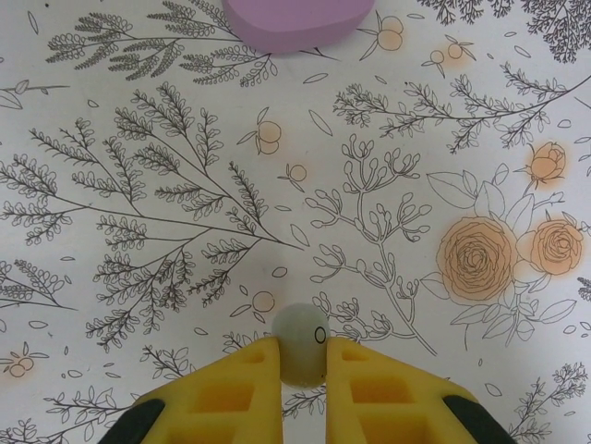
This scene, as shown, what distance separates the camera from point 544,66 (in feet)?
0.541

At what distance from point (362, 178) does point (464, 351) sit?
0.299 ft

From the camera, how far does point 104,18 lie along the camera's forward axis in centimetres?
13.8

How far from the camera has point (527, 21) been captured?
163mm

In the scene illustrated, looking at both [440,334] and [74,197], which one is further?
[440,334]

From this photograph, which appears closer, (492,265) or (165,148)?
(165,148)

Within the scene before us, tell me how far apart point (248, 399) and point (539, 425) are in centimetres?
17.0

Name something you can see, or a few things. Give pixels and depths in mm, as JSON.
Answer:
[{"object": "pale mint-white earbud", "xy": [300, 338], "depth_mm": 87}, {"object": "floral tablecloth", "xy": [166, 185], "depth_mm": 143}, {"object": "lilac case", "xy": [295, 17], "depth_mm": 125}]

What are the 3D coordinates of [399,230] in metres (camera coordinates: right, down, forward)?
(0.044, 0.004, 0.157)

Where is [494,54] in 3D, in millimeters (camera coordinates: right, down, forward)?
(89, -76, 161)

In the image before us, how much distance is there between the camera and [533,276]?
0.166 meters

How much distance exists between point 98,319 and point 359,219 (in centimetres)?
11.2

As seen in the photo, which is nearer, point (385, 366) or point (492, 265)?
point (385, 366)

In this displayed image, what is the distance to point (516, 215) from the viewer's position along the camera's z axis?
6.47 inches

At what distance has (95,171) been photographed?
0.139m

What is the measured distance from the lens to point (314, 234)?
5.96 inches

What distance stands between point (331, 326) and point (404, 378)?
3.31 inches

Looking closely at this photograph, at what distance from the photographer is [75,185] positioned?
13.8 cm
